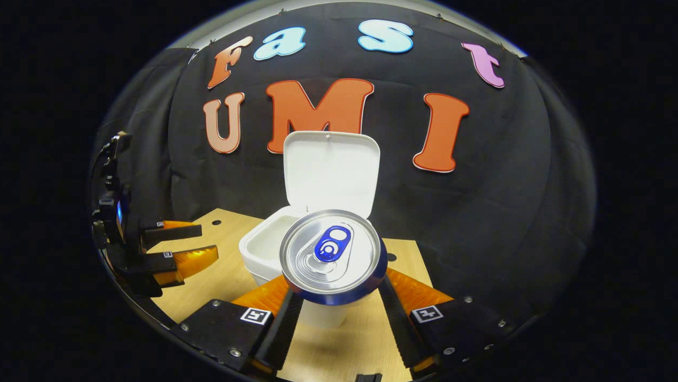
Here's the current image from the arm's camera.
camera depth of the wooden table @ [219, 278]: 39.1 centimeters.
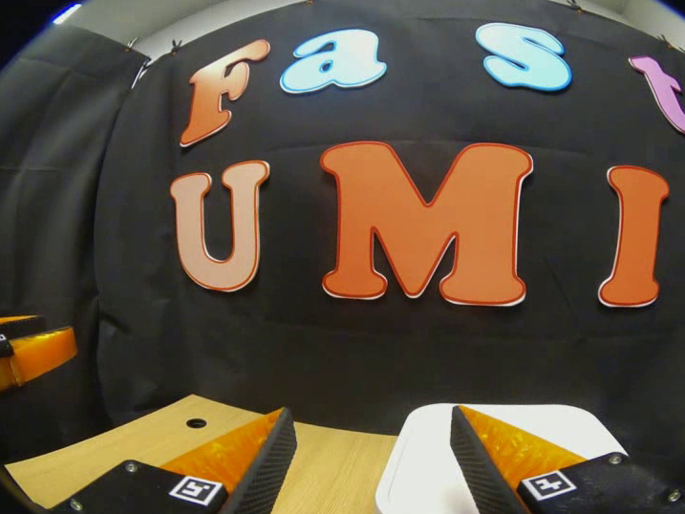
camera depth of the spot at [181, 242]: 65.9 centimeters.
